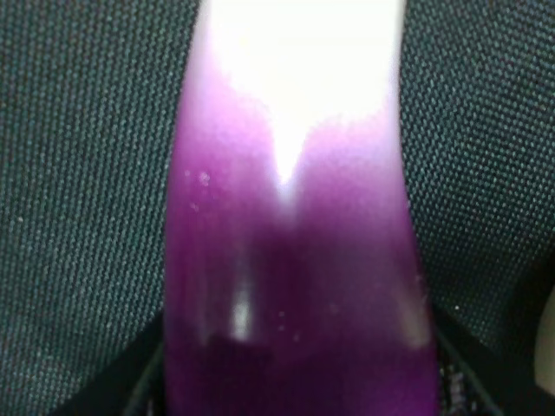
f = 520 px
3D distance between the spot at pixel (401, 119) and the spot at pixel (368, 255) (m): 0.065
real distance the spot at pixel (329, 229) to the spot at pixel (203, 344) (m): 0.025
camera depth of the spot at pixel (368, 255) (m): 0.078
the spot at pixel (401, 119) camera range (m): 0.132
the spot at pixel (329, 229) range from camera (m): 0.076
